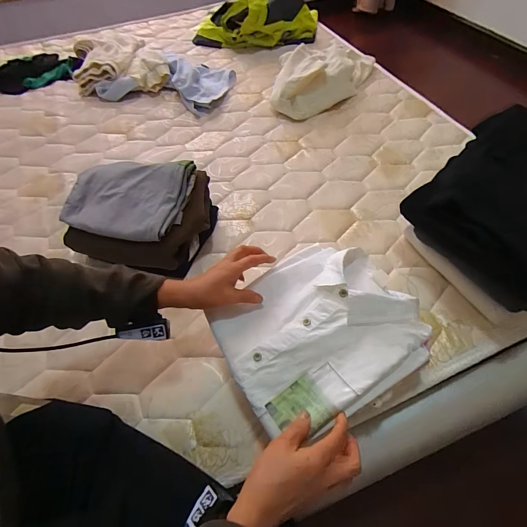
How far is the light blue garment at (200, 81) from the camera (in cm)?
101.2
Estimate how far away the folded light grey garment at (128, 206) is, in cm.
63.6
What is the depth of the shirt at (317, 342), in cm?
45.6
